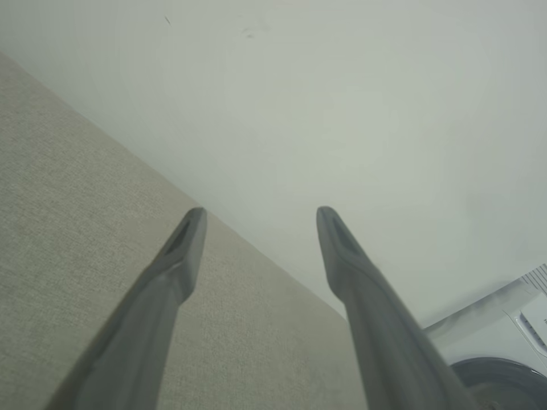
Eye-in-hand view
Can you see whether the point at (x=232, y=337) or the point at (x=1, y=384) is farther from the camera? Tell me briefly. The point at (x=232, y=337), it's more distant.
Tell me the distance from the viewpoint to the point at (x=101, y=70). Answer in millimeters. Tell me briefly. Somewhere near 478 millimeters.
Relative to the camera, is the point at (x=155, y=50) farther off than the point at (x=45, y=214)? Yep
